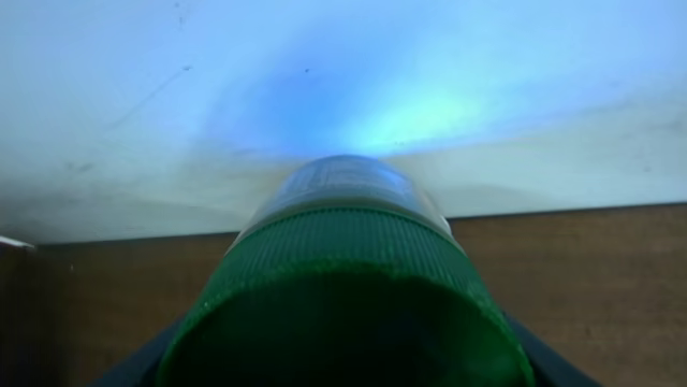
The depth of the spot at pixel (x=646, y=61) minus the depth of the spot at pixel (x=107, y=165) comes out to -0.174 m.
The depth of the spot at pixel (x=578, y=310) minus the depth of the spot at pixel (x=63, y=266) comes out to -0.342 m.
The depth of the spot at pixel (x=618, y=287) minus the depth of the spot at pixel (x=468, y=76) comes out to 0.066 m.
